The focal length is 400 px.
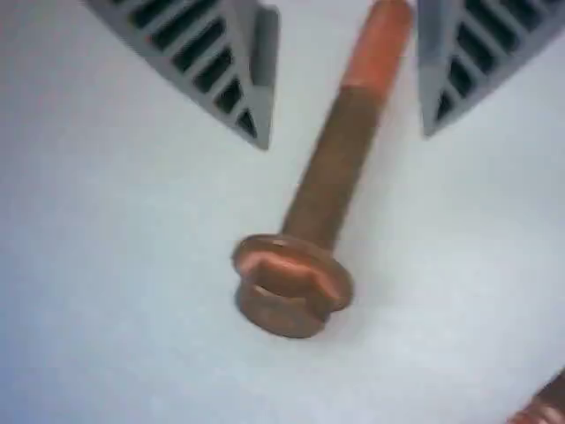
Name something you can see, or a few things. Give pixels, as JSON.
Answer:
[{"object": "bolt", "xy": [309, 222]}]

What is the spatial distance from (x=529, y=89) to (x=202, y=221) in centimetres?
15.6

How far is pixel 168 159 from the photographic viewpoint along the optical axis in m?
0.176

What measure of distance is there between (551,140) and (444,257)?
2.83 inches

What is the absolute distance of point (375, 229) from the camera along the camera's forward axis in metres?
0.197

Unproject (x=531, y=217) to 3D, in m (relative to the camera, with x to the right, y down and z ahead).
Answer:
(0.121, 0.002, 0.195)

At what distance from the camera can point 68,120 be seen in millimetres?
165

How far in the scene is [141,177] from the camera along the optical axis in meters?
0.178

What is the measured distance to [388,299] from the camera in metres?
0.214

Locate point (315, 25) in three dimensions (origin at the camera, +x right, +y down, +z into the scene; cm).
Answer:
(1.3, -7.4, 15.7)

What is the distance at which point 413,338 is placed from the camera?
22.1 cm

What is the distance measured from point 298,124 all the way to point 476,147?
0.082 m

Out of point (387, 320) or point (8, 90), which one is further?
point (387, 320)

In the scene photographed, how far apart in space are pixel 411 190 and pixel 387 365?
105mm

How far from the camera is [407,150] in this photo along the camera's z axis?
180mm

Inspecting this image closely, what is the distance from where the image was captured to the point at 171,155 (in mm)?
175
